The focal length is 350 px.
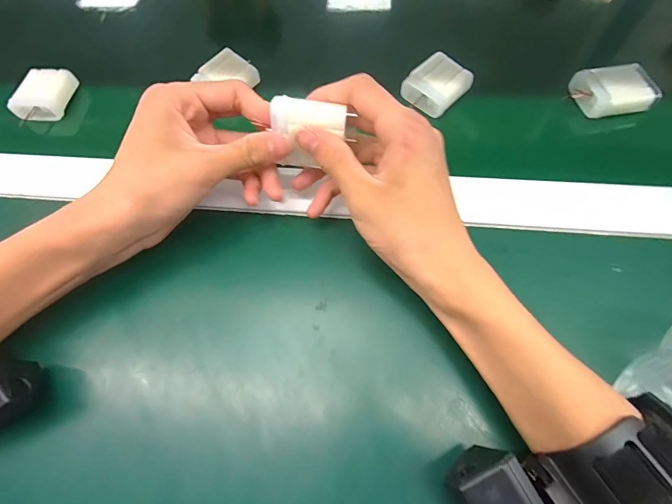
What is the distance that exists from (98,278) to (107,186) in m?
0.069

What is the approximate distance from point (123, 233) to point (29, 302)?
69 mm

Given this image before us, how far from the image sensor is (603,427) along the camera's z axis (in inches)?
5.95

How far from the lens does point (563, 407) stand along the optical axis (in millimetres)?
159

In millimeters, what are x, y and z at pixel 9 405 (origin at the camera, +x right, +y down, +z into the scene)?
(-178, 83, 193)

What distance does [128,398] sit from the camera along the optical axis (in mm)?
226

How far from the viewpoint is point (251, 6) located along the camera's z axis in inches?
36.03

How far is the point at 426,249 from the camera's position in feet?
0.626

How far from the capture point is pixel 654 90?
28.5 cm

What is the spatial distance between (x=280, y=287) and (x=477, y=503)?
0.167 meters

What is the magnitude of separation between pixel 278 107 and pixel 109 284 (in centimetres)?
16.5

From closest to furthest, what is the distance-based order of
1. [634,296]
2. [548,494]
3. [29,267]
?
1. [548,494]
2. [29,267]
3. [634,296]

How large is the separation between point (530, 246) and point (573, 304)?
4.6cm

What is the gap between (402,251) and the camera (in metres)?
0.195

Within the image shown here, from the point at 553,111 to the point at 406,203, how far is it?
0.229 m

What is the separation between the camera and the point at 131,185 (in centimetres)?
20.6

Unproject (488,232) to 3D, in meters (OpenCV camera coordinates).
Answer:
(0.109, -0.014, 0.254)

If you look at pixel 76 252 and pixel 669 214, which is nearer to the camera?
pixel 76 252

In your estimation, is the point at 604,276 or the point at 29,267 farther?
the point at 604,276

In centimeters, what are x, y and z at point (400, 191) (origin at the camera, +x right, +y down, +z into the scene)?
(3.4, -3.3, 19.1)

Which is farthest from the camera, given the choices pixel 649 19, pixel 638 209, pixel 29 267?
pixel 649 19

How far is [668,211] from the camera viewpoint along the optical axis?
0.798 ft

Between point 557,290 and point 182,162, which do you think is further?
point 557,290
